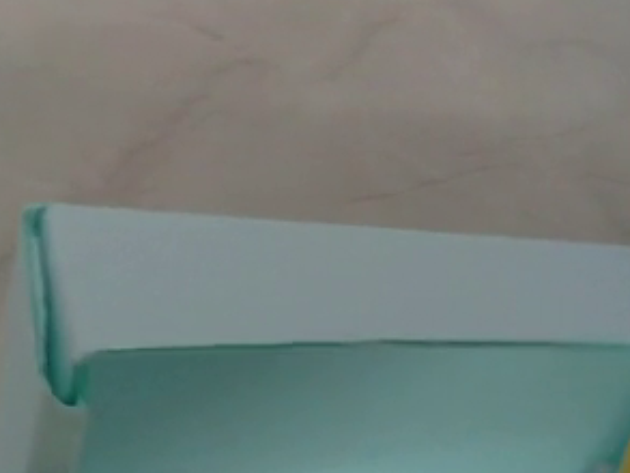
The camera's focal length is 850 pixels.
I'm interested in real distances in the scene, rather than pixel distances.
How far from the spot at (170, 1) is the spot at (437, 65)?

0.097 m

How far does the camera sit from the spot at (289, 29)?

0.292 m

Which one is less deep in the scene, the spot at (11, 39) or the spot at (592, 7)?

The spot at (11, 39)

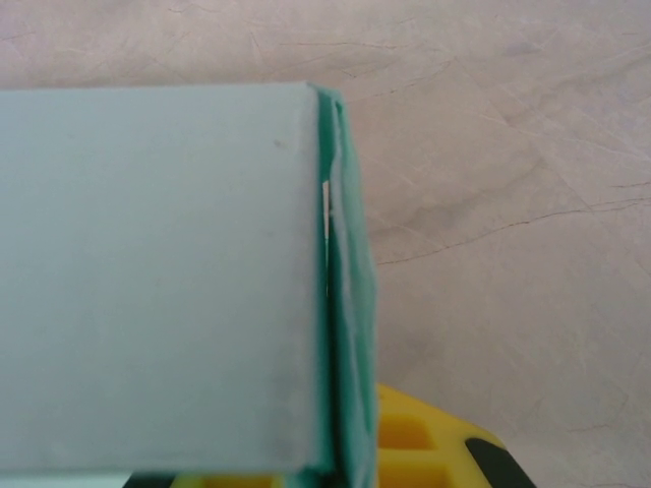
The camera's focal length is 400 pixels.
How far from the spot at (430, 117) is the spot at (354, 81)?

0.039 m

How far does the camera sit from the spot at (280, 31)?

0.198 m

Which one is less deep in the scene, the spot at (446, 39) or the spot at (573, 337)?

The spot at (573, 337)

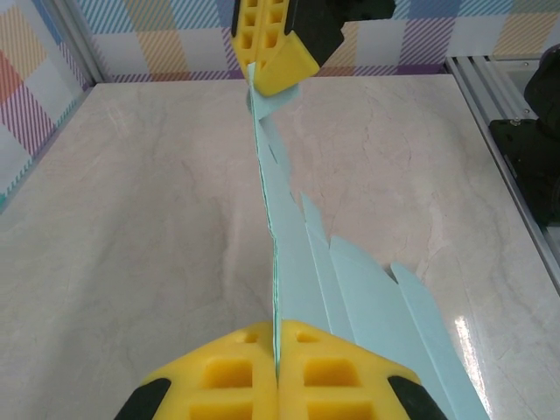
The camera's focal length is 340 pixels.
How far from the spot at (223, 115) is the spot at (283, 48)?

0.429 m

How far does the camera sit from the spot at (377, 245)?

0.411 m

Which one is less deep in the scene, the spot at (472, 114) or the spot at (128, 392)?

The spot at (128, 392)

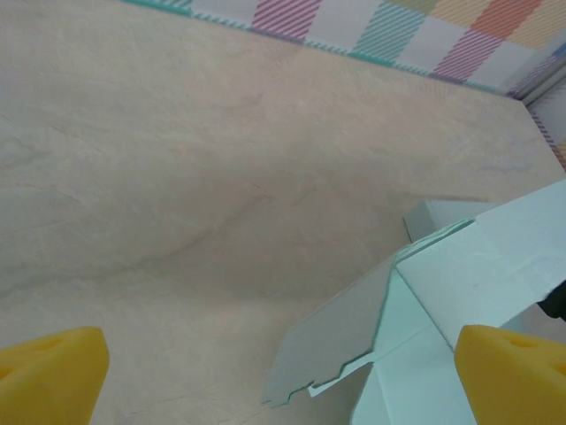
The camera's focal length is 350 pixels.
How far from the spot at (228, 73) is the spot at (525, 95)?

0.647 m

How far does the camera sit from the spot at (226, 31)?

0.468 m

Which one is less deep in the scene, the spot at (525, 95) or the spot at (61, 336)?

The spot at (61, 336)

